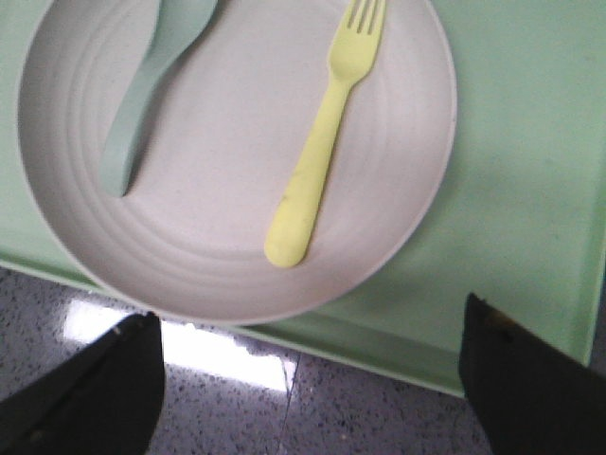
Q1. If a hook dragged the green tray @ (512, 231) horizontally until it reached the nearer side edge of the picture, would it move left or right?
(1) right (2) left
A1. (1)

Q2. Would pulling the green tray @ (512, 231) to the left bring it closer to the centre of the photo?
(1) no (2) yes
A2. (2)

